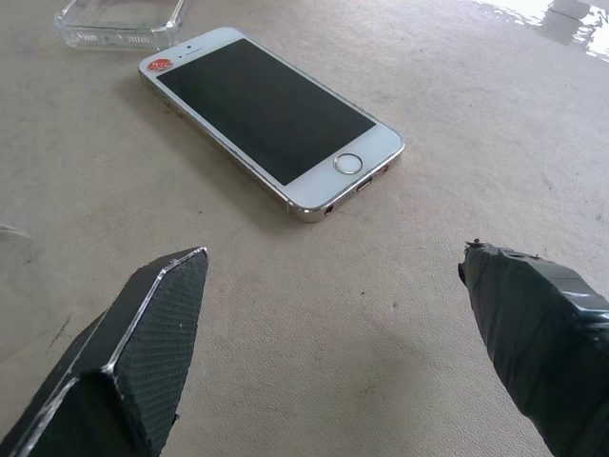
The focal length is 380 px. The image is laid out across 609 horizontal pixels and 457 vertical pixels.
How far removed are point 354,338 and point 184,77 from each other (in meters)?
0.138

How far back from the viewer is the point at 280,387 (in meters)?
0.100

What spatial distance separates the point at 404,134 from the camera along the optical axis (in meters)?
0.159

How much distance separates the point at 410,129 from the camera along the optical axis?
16.1 centimetres

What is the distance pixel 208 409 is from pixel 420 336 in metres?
0.062

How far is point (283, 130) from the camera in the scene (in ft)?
0.494

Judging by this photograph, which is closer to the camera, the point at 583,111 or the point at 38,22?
the point at 583,111

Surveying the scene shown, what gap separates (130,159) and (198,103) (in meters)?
0.037

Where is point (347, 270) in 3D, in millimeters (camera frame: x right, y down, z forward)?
(15, 14, 122)

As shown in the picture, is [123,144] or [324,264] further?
[123,144]

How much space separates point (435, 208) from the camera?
136mm

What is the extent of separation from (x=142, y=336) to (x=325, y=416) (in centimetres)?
5.5

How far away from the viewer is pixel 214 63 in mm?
179

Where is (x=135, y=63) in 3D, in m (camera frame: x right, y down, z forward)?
(-0.084, -0.083, 0.190)

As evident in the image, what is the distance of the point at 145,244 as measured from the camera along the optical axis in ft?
0.414

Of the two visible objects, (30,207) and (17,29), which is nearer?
(30,207)

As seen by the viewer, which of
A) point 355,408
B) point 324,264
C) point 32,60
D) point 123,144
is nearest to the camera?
point 355,408

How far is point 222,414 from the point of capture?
96mm

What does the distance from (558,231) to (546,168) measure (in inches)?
1.26

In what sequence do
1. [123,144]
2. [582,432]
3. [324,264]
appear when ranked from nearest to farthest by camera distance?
[582,432]
[324,264]
[123,144]

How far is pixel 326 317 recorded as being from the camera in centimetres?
11.2

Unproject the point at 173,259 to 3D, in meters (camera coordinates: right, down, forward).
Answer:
(-0.029, 0.007, 0.086)

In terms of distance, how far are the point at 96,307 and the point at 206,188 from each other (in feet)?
0.181
